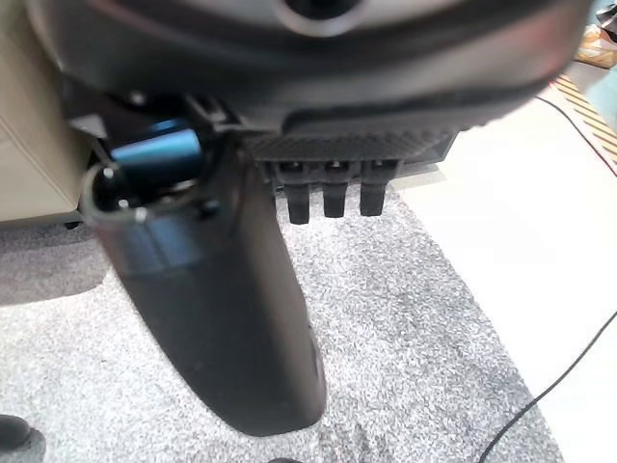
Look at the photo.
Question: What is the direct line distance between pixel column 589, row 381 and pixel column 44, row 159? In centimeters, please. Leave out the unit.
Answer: 85.0

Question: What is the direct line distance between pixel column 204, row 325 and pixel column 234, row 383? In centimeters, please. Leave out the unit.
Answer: 2.2

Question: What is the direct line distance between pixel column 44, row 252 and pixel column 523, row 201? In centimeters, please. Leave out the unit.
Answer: 94.4

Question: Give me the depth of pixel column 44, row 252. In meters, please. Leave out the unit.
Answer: 0.510

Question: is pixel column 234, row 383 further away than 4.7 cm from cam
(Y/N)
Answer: Y

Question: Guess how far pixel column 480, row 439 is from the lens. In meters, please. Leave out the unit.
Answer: 0.380

